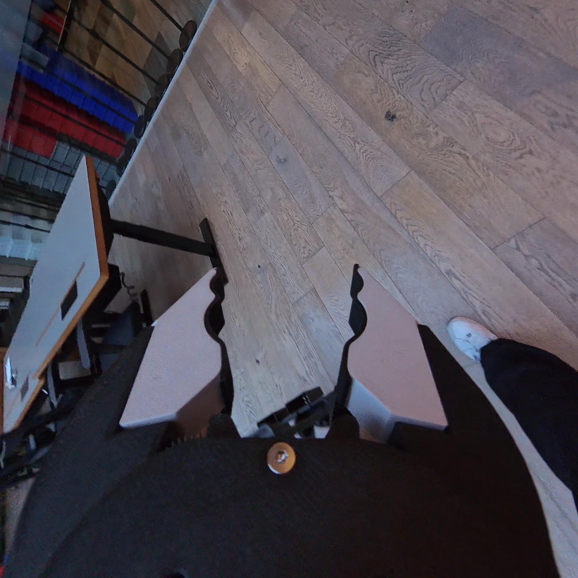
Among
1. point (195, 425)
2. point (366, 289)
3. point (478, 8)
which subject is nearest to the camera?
point (195, 425)

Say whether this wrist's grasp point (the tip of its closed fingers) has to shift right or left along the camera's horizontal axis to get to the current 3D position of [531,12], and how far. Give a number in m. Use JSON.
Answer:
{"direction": "right", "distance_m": 0.844}

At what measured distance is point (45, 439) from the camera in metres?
1.772

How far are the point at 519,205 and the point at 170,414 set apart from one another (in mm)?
1159

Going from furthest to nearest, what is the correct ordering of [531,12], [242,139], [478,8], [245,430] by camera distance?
[242,139], [245,430], [478,8], [531,12]

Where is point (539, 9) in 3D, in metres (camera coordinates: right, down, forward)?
(0.861, -0.961, 0.833)

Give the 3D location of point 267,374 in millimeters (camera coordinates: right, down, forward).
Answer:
(-125, 493, 1391)

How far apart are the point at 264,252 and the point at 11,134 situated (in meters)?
2.874

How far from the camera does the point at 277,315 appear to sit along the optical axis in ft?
4.530

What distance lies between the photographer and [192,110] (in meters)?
2.076

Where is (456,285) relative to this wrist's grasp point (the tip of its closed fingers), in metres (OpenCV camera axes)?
(0.627, 0.003, 0.754)

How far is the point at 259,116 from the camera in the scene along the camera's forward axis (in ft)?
5.216

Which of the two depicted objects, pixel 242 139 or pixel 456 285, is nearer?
pixel 456 285

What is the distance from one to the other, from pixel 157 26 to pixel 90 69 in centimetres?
87.6

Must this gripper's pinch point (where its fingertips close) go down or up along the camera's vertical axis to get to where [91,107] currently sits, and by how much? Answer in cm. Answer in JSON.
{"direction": "up", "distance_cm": 183.0}

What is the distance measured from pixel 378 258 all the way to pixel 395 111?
2.187ft

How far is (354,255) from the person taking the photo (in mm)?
1145

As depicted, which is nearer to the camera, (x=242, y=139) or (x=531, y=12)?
(x=531, y=12)

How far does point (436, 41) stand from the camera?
39.79 inches

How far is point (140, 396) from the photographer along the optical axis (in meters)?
0.066

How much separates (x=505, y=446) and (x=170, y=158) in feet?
9.002

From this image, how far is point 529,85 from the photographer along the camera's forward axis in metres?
0.833

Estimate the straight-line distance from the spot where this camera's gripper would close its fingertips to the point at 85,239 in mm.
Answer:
1352

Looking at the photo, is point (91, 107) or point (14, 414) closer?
point (14, 414)

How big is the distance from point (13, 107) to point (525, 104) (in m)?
3.633

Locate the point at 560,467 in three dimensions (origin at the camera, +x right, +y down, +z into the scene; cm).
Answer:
(44.2, 28.9, 39.4)

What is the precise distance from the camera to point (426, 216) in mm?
984
